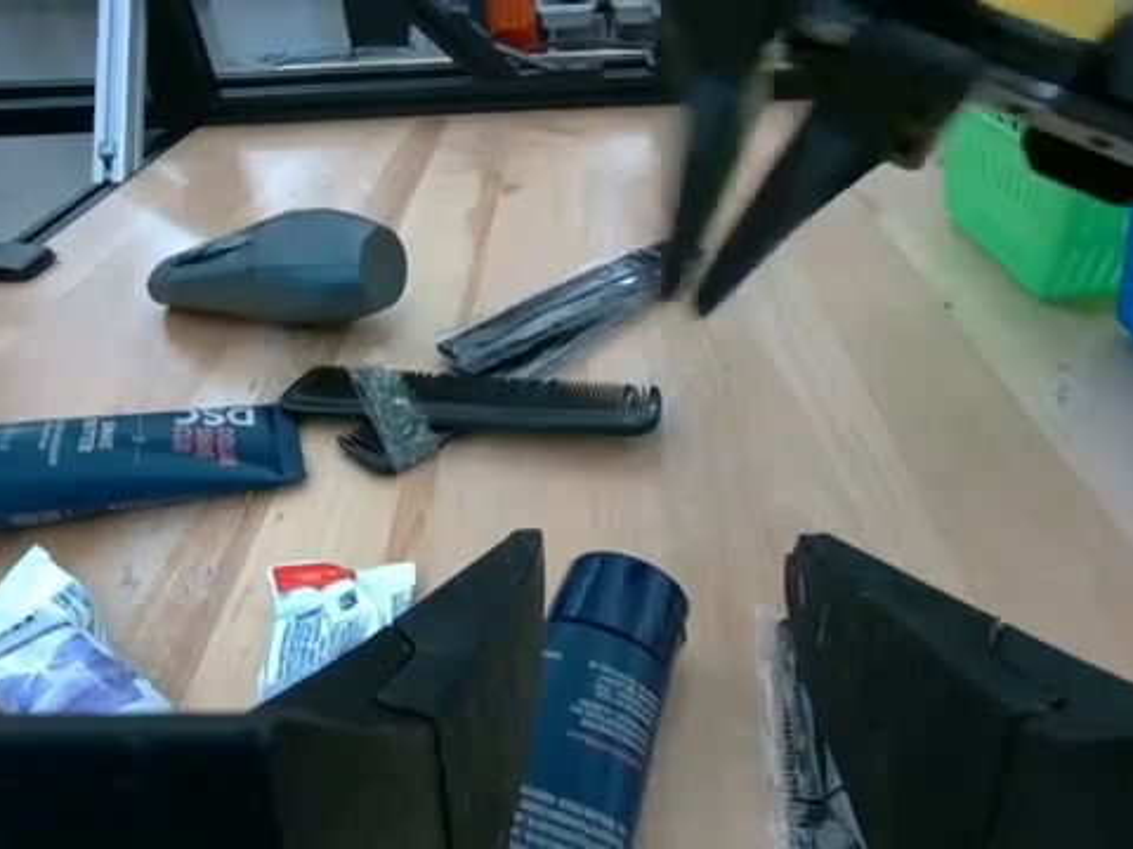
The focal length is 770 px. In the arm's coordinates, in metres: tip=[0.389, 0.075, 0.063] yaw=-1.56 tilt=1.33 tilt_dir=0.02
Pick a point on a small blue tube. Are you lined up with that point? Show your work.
Small blue tube: at (598, 680)
Where the gripper would land if it went straight down: (671, 816)
Offset right in the image ≈ -0.012 m
Offset up in the image ≈ 0.011 m
Image right, in the arm's axes = (cos(yaw), sin(yaw)) = (cos(-1.56), sin(-1.56)) = (0.011, -1.000)
Image up, in the arm's axes = (-sin(yaw), cos(yaw)) = (1.000, 0.011)
Move = offset right × image right + offset up × image up = -0.012 × (0.011, -1.000) + 0.011 × (1.000, 0.011) = (0.011, 0.012) m
New position = tip + move = (0.389, 0.075) + (0.011, 0.012) = (0.400, 0.087) m
Distance to move = √(0.011² + 0.012²) = 0.016 m
Lined up (within 0.02 m)? 0.016 < 0.02, so yes
